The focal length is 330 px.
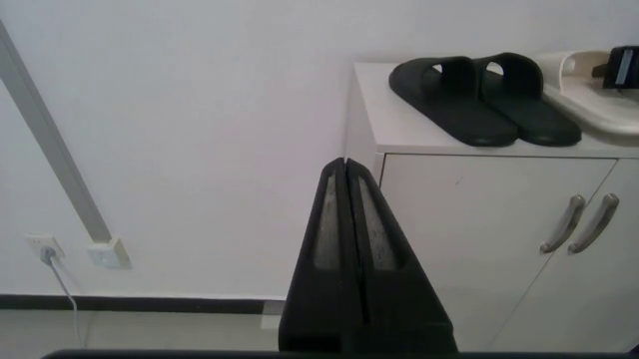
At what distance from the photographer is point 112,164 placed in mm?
530

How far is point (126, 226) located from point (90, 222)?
5.9cm

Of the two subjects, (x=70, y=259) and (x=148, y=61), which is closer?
(x=148, y=61)

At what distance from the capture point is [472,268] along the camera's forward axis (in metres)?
0.353

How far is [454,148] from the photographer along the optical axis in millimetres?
259

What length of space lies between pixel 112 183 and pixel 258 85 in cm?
31.5

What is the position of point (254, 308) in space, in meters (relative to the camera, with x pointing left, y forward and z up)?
(0.145, 0.756, -0.289)

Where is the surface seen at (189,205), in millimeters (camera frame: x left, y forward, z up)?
(229, 583, -37)

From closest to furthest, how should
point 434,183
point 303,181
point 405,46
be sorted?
1. point 434,183
2. point 405,46
3. point 303,181

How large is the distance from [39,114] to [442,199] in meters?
0.556

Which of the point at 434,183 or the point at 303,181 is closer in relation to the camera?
the point at 434,183

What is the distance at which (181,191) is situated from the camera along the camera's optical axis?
0.564 m

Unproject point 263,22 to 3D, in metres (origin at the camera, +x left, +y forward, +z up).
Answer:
(0.068, 0.413, 0.210)

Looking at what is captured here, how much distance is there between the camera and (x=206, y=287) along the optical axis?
0.720 meters

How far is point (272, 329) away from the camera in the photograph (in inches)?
29.43

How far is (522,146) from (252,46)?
0.340m

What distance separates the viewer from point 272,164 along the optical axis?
1.751 feet

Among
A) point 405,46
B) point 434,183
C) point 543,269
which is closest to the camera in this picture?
point 434,183

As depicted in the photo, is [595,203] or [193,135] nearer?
[595,203]

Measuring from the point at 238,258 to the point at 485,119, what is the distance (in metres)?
0.538

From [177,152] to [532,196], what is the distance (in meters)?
0.482

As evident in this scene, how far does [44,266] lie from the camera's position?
67.5 centimetres

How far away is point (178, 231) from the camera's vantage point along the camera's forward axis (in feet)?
2.032
